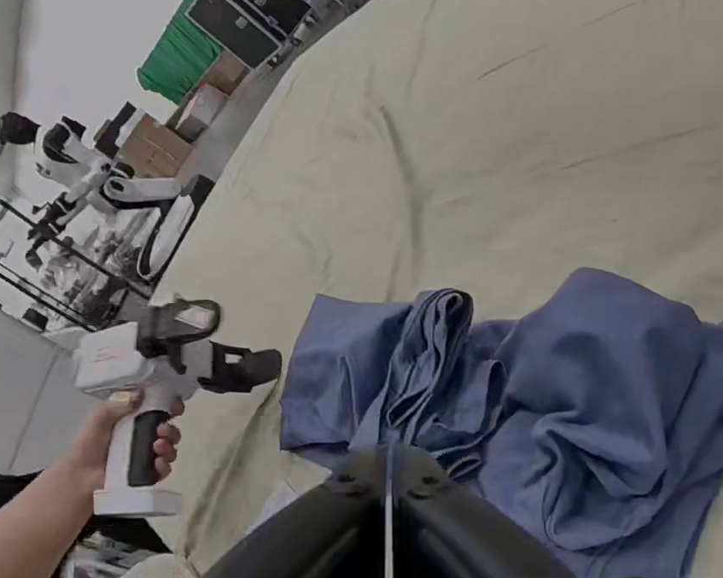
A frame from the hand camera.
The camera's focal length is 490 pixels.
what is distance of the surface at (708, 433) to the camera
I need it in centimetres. 19.9 cm
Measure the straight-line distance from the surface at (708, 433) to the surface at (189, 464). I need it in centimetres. 63.9 cm
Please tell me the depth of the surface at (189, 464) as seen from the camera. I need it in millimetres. 645 mm
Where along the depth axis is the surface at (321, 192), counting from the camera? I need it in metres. 0.766 m
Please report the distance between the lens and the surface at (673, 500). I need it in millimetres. 203 mm
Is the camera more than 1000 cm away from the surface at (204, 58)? nope
